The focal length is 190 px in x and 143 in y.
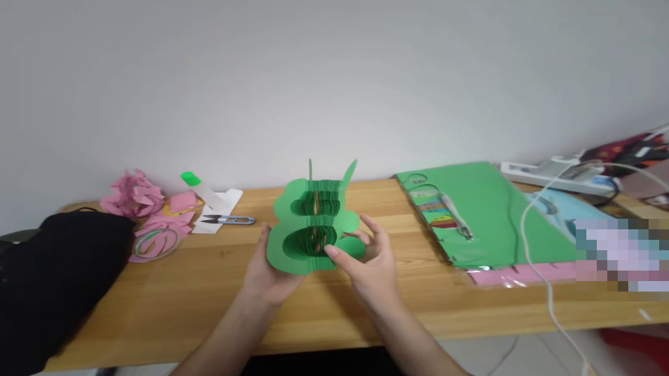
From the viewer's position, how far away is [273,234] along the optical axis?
0.204 metres

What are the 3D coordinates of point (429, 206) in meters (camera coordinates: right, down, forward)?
(0.192, 0.053, 0.427)

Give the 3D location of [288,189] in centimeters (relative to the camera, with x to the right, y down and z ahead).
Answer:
(-5.0, 0.2, 20.6)

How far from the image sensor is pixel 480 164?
50.6cm

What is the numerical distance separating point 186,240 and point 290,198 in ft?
0.998

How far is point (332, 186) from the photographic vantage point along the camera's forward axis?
22.0cm

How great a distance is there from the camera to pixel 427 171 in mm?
507

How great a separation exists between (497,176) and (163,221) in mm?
729

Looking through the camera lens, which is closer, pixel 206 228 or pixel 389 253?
pixel 389 253

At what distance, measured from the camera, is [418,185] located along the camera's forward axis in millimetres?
480

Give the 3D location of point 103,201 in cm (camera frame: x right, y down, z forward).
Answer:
(-45.3, 3.3, 32.4)

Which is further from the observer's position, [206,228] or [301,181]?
[206,228]

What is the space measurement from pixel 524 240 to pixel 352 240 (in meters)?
0.308

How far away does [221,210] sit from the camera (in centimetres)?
39.7

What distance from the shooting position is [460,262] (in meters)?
0.334

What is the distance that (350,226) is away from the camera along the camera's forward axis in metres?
0.261

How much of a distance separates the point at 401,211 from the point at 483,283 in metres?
0.192

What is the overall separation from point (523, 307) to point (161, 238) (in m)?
0.620

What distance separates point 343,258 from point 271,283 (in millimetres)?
87

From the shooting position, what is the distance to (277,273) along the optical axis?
0.668 ft
